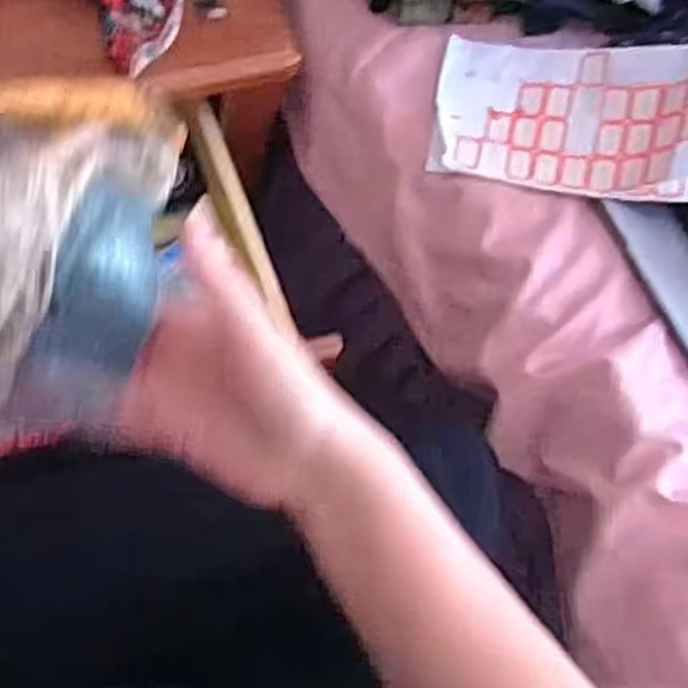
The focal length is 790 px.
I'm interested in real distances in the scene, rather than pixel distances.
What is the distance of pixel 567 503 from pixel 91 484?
33.8 centimetres

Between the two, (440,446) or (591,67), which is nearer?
(591,67)

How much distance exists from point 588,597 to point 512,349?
17.7 cm

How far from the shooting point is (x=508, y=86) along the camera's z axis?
653 mm

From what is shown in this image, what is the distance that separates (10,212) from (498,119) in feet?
1.538

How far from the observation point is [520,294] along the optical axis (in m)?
0.612

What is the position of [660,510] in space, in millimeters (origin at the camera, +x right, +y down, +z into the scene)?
(198, 109, 571)

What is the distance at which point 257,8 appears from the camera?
61.8 cm

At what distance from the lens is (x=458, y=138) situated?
637 millimetres

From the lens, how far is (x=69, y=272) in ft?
0.932

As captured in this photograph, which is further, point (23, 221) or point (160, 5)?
point (160, 5)

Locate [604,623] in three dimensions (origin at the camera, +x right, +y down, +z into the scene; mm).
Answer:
(168, 190, 584)

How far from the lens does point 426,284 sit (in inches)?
25.92

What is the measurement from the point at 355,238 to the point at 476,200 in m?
0.115

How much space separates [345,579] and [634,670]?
0.316 m

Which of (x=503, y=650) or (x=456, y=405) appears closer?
(x=503, y=650)

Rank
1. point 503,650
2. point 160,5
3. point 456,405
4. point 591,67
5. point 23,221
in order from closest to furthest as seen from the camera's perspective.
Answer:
point 23,221
point 503,650
point 160,5
point 591,67
point 456,405

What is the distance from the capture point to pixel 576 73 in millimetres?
652

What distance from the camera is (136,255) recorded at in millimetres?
295

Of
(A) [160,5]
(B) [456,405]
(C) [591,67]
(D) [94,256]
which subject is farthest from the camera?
(B) [456,405]

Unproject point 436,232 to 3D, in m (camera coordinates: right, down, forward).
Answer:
(0.065, -0.085, 0.636)

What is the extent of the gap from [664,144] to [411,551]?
16.02 inches

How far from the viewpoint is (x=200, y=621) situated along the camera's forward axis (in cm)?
48.0
